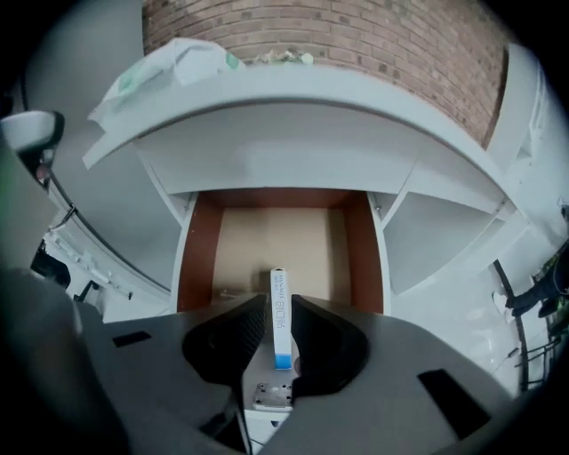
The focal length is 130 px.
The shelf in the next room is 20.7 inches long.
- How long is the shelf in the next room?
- 20.7 inches
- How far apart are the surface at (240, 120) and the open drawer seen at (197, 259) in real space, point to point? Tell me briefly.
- Just about 8.0 in.
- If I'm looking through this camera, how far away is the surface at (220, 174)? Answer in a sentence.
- The depth is 4.8 in.
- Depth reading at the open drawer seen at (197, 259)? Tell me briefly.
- Estimated at 7.7 in.
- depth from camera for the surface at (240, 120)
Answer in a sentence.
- I'd say 3.2 in.
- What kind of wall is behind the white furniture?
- The wall behind the white furniture is brick.
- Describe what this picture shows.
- A gripper with black fingers holds a narrow white and blue box over an open drawer in a white piece of furniture.
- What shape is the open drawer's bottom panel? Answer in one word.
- Rectangular
